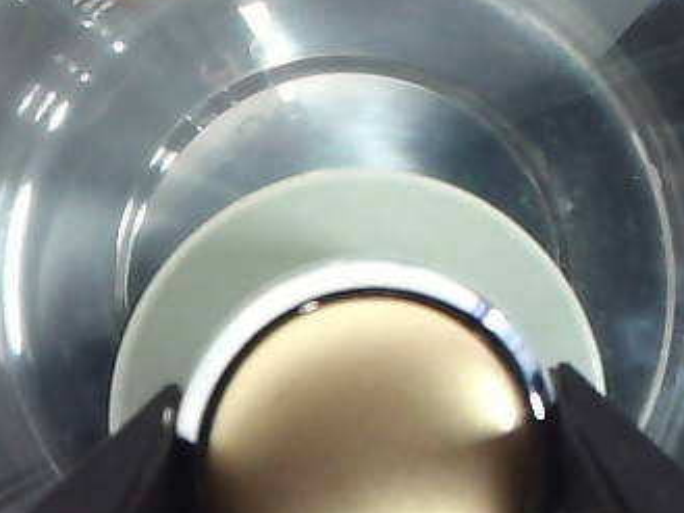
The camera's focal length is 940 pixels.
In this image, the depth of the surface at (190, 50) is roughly 21.7 cm.
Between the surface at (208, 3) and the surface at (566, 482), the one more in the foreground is the surface at (566, 482).
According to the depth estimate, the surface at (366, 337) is 9.2 cm from the camera.
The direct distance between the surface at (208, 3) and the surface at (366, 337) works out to 13.0 cm.
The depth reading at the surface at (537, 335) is 11.3 cm.
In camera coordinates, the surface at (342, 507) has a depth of 9.0 cm.
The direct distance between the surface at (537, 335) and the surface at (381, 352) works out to 3.0 cm.
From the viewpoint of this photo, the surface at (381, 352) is 9.1 cm away.
